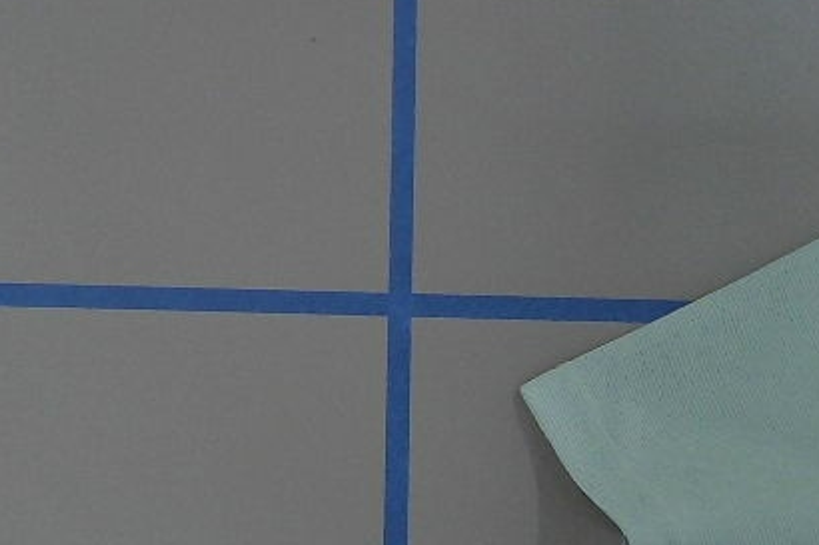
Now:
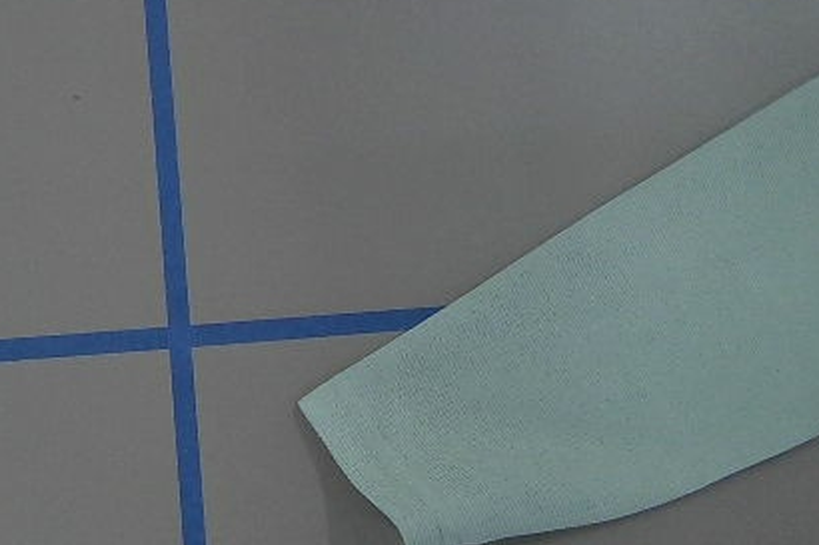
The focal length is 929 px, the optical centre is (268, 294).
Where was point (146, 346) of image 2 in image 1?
[365, 310]
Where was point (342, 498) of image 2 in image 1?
[557, 493]
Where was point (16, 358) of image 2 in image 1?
[231, 309]
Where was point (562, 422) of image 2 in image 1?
[809, 440]
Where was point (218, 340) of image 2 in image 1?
[439, 312]
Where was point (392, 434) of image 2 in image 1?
[620, 432]
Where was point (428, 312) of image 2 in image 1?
[671, 305]
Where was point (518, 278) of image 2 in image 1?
[776, 278]
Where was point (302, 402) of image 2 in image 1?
[525, 387]
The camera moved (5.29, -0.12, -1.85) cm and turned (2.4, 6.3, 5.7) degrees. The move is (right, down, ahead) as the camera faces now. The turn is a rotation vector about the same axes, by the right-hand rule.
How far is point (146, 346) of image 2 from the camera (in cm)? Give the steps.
Match in image 1: (365, 310)
Lens distortion: small
Corrected for the turn = (365, 310) rotated by (-2.4, -6.3, -5.7) degrees = (266, 344)
Disparity in x = 266 - 146 = 120 px
Pixels from centre = 266 - 268 = -2 px
Depth = (focal length * move right - pixels from centre * move ahead) / disparity = (929 * 5.29 - (-2) * (-1.85)) / 120 = (4914.41 - 3.7) / 120 = 4910.71 / 120 = 40.9 cm
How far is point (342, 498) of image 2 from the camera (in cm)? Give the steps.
Match in image 1: (557, 493)
Lens distortion: small
Corrected for the turn = (557, 493) rotated by (-2.4, -6.3, -5.7) degrees = (470, 504)
Disparity in x = 470 - 342 = 128 px
Pixels from centre = 470 - 268 = 202 px
Depth = (focal length * move right - pixels from centre * move ahead) / disparity = (929 * 5.29 - 202 * (-1.85)) / 128 = (4914.41 - (-373.7)) / 128 = 5288.11 / 128 = 41.3 cm
